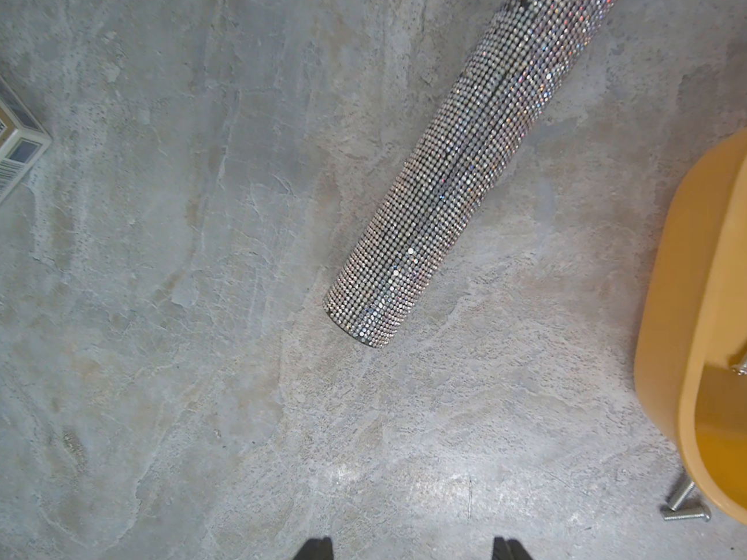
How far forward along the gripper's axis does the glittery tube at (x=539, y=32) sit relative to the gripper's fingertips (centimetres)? Around 11.8 centimetres forward.
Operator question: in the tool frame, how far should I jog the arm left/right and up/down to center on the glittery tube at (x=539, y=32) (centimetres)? Move the gripper 4.8 centimetres to the right and 11.7 centimetres up.
